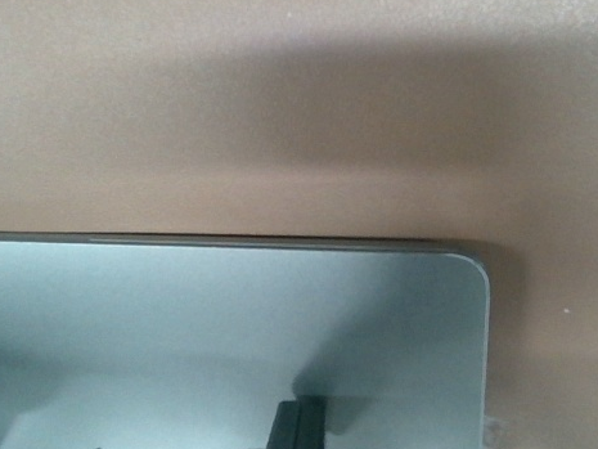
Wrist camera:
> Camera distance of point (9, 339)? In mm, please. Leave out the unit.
195
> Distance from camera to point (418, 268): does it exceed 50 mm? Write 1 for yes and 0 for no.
1
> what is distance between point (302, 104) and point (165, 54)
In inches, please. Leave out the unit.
1.7
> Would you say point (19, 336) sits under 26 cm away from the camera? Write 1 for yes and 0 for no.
1
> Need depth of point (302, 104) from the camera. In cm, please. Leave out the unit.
13.8
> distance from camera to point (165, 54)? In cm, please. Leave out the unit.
14.5
